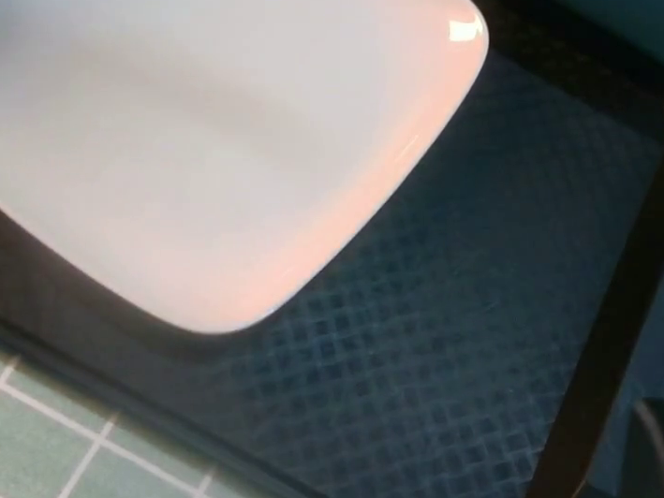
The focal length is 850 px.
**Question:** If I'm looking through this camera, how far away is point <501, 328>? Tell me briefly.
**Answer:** Estimated at 42.1 centimetres.

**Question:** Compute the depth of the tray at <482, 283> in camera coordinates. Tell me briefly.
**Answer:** I'd estimate 42.7 centimetres.

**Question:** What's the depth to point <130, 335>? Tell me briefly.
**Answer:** I'd estimate 38.8 centimetres.

